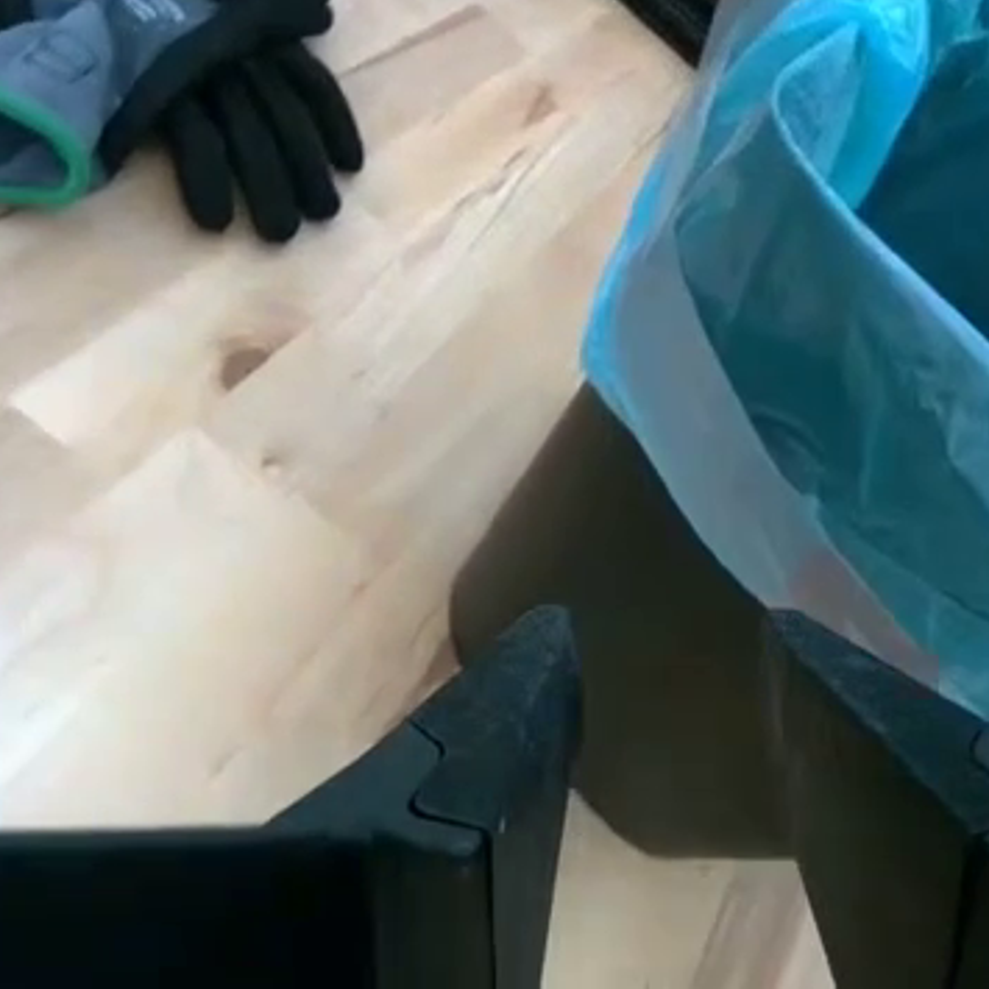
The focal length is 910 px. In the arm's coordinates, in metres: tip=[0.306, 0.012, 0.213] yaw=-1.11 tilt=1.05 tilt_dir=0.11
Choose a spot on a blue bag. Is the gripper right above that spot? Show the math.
Blue bag: at (890, 349)
Spot straight below the gripper: (241, 923)
Error right in the picture ≈ 0.038 m
Error up in the picture ≈ 0.059 m
Picture right, in the arm's axes = (cos(yaw), sin(yaw)) = (cos(-1.11), sin(-1.11)) = (0.445, -0.896)
Picture up, in the arm's axes = (-sin(yaw), cos(yaw)) = (0.896, 0.445)
Move = error right × picture right + error up × picture up = 0.038 × (0.445, -0.896) + 0.059 × (0.896, 0.445) = (0.070, -0.008) m
New position = tip + move = (0.306, 0.012) + (0.070, -0.008) = (0.376, 0.004) m
Length of the move = √(0.070² + (-0.008)²) = 0.070 m
Lined up (within 0.02 m)? 0.070 ≥ 0.02, so no
